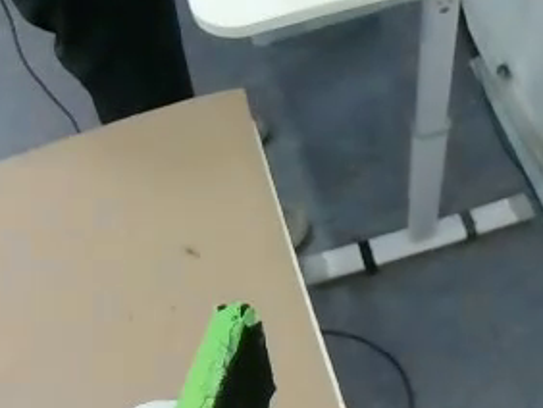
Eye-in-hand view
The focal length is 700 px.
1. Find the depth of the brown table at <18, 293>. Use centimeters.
59.1 cm
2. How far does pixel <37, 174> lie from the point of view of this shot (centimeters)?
65.9 cm
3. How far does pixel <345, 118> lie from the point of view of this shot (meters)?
1.705 m
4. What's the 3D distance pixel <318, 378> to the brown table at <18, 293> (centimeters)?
27.4 cm
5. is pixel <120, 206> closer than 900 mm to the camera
Yes
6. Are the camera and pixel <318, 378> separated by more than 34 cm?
Yes
